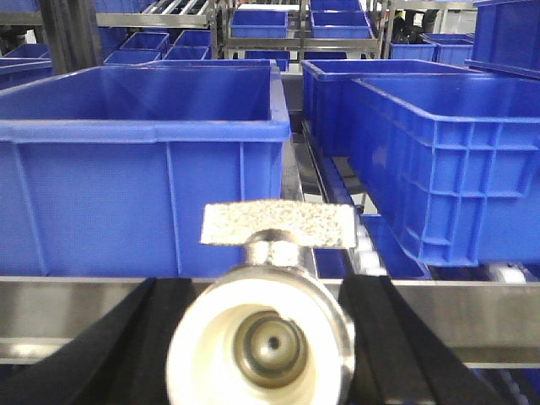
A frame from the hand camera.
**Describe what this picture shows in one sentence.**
Large blue bins stand on and around a metal frame, with a pale rounded object with a dark opening close to the camera at the bottom.

**Which is closest to the camera between the spot at pixel (x=279, y=225) and the surface at (x=439, y=109)?**
The spot at pixel (x=279, y=225)

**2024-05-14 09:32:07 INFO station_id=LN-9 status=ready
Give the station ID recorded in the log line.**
The station ID is LN-9.

**Can you tell how far the spot at pixel (x=261, y=342) is from the camera? Roughly is fine.**
102 millimeters

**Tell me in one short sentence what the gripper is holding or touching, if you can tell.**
A pale, rounded object with a dark round opening is in front of the gripper, but it isn't clear whether it is held or is part of the gripper.

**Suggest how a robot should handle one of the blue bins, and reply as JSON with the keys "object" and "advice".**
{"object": "blue bin", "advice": "Grip it firmly by the rim or a side wall, keep it level, and move it slowly so it doesn't knock into the bins nearby."}

